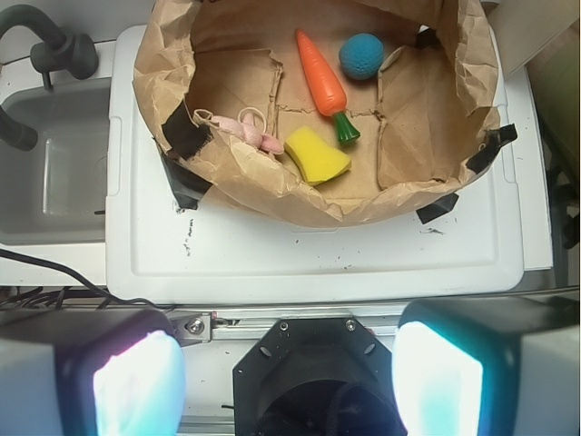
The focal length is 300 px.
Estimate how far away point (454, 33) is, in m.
0.21
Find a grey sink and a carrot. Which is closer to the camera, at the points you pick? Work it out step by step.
Grey sink: pixel (54, 173), depth ≈ 36.0 cm
Carrot: pixel (322, 80), depth ≈ 27.8 cm
Depths: 27.8 < 36.0
Closer to the camera: carrot
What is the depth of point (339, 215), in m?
0.16
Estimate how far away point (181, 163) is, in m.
0.20
